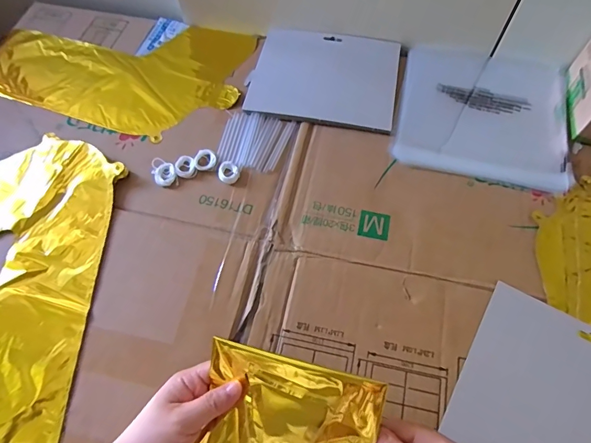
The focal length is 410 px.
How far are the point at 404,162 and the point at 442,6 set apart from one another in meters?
0.304

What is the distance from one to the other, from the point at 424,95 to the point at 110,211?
422 mm

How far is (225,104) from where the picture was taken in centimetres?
55.1

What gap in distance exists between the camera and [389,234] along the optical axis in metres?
0.457

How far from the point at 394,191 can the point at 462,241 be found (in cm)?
9.4

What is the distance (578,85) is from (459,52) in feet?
0.530

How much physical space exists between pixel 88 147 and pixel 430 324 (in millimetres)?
437

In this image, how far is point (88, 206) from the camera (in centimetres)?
47.2

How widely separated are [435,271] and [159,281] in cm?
29.4

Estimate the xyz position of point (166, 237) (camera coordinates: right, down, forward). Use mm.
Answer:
(-144, 18, 460)

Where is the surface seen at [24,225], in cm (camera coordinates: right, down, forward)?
(-30.7, 0.5, 46.6)

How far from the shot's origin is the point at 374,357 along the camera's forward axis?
1.315 feet

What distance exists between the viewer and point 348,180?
1.619 ft

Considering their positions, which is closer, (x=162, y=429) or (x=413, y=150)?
(x=162, y=429)

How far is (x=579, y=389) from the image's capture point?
391mm

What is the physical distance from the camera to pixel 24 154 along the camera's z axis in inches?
19.61

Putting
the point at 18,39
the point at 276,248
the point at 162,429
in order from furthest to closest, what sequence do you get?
the point at 18,39
the point at 276,248
the point at 162,429

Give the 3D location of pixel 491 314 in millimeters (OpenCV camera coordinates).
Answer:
(201, 96, 421)

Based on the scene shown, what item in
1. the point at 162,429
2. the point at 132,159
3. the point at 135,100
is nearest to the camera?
the point at 162,429

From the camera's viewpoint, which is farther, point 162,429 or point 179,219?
point 179,219

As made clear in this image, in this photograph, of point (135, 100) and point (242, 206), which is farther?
point (135, 100)

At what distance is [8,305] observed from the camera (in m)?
0.423

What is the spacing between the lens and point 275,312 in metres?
0.422
